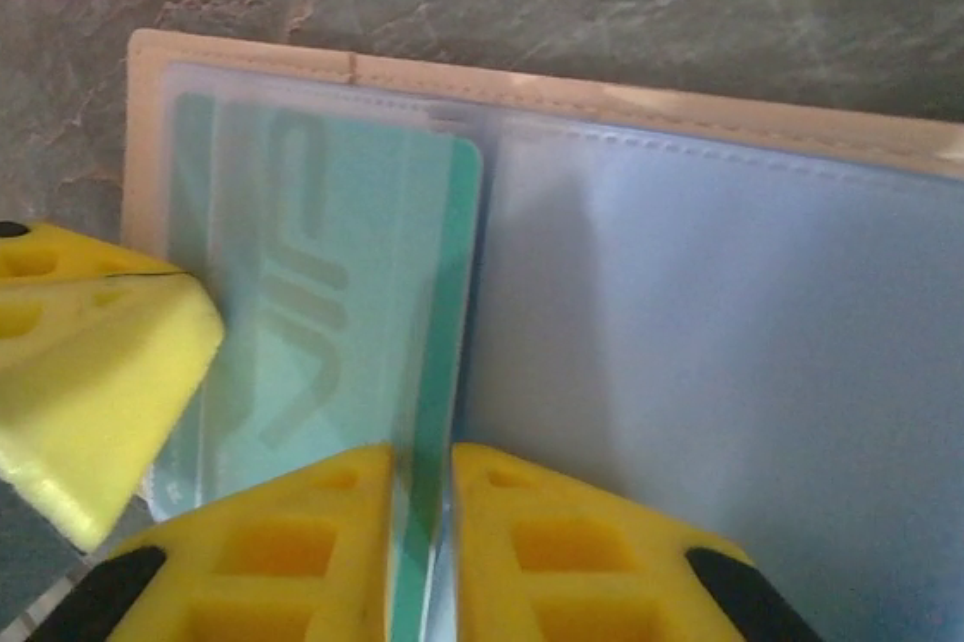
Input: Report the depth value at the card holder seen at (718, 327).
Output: About 7.6 cm.
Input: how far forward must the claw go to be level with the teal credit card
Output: About 2.7 cm.
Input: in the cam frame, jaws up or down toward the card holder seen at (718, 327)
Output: Up.
